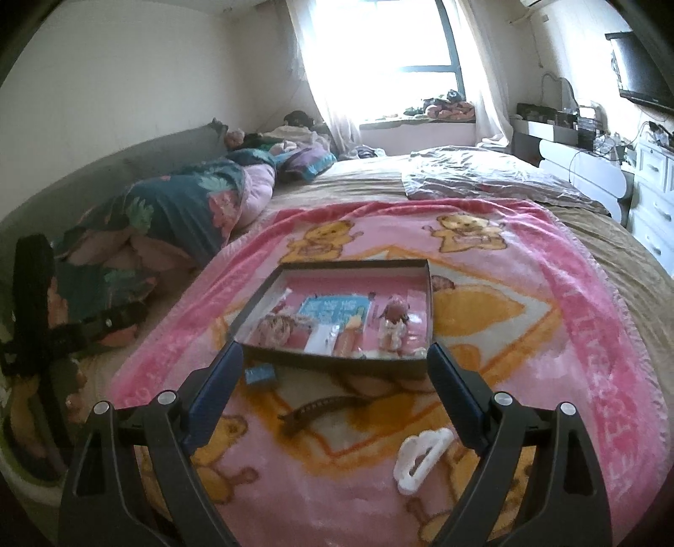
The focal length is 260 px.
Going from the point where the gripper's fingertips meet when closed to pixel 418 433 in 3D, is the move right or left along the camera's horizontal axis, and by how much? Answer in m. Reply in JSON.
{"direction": "right", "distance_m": 0.090}

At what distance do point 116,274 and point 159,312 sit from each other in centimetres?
17.8

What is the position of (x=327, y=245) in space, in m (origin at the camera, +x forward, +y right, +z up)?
(0.645, -0.016, 0.076)

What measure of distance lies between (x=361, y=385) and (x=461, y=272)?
0.949 feet

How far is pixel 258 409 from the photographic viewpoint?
292 mm

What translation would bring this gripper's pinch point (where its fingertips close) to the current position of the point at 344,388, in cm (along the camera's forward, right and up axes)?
(17.7, 1.1, -10.5)

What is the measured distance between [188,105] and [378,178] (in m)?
1.881

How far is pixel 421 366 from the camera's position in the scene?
27.9 cm

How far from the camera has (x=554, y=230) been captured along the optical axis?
0.476m

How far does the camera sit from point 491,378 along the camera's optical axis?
0.851 feet

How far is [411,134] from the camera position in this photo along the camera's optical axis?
7.965 feet

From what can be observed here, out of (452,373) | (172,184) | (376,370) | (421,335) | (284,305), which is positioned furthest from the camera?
(172,184)

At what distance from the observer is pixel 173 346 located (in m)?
0.435

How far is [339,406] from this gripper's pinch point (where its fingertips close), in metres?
0.193

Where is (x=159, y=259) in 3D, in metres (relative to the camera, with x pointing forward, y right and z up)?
(0.616, -0.498, 0.047)

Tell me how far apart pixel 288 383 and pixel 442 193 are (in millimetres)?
743

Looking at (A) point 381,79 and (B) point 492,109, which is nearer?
(B) point 492,109

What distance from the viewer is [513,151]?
1.944m

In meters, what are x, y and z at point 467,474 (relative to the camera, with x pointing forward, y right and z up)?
(0.171, 0.131, -0.195)

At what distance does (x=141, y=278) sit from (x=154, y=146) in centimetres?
141.3

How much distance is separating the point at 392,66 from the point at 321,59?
3.007 ft

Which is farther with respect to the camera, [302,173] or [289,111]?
[289,111]

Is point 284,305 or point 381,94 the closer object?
point 284,305

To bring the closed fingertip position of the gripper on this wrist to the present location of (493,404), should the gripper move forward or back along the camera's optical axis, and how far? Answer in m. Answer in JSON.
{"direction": "back", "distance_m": 0.062}

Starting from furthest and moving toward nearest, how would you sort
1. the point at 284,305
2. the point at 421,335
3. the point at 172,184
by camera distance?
the point at 172,184
the point at 284,305
the point at 421,335

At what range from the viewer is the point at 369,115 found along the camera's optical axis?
2571 millimetres

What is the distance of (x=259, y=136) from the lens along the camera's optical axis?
6.636 feet
